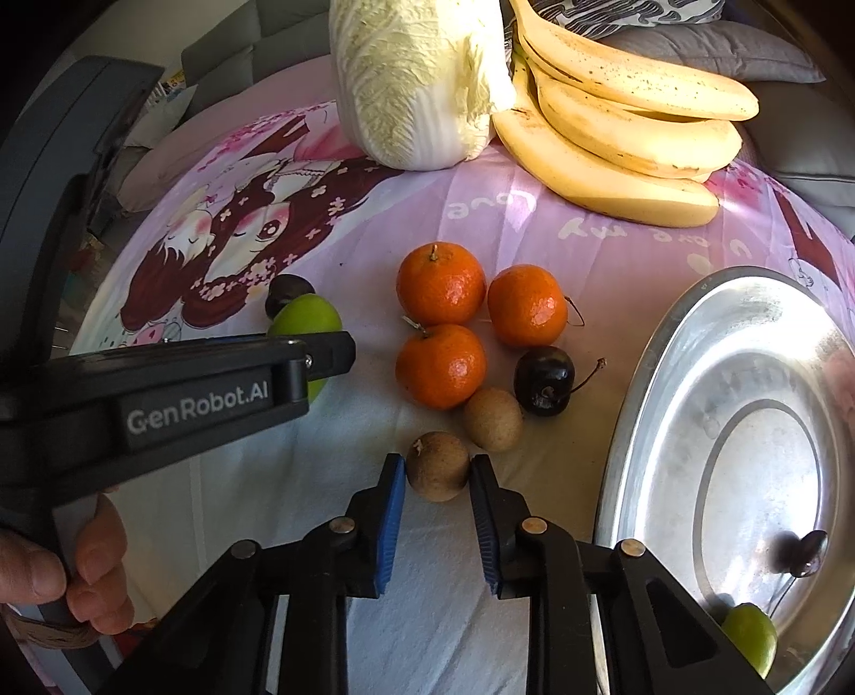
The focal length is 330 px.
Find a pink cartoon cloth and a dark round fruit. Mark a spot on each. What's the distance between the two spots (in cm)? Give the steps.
Pink cartoon cloth: pixel (283, 196), depth ≈ 23.1 cm
Dark round fruit: pixel (544, 375), depth ≈ 11.9 cm
Offset in the image plane ≈ 23.1 cm
Depth offset = 23.1 - 11.9 = 11.2 cm
Straight-line distance = √(offset in the image plane² + depth offset²) = √(23.1² + 11.2²) = 25.7 cm
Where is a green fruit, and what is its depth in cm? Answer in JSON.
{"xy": [310, 312], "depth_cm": 13.7}
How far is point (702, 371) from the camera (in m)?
0.118
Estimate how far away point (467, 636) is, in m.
0.101
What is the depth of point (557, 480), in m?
0.120
